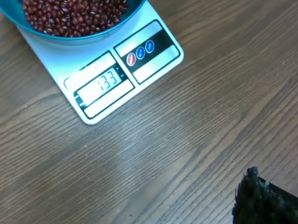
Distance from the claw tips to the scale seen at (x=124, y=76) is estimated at 23 centimetres.
